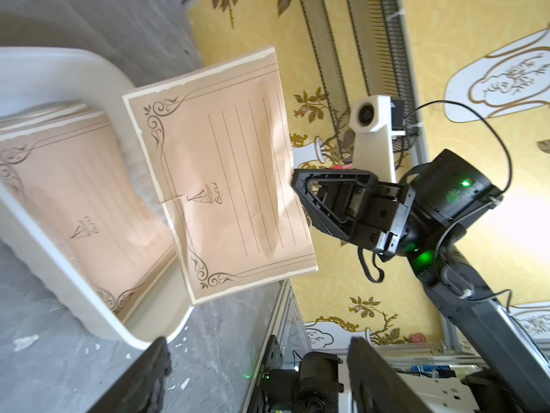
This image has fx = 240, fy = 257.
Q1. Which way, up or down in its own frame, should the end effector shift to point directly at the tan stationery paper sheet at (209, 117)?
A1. up

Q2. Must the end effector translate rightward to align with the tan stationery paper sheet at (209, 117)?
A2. No.

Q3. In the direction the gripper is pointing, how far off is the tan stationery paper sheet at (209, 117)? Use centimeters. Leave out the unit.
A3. 13.7

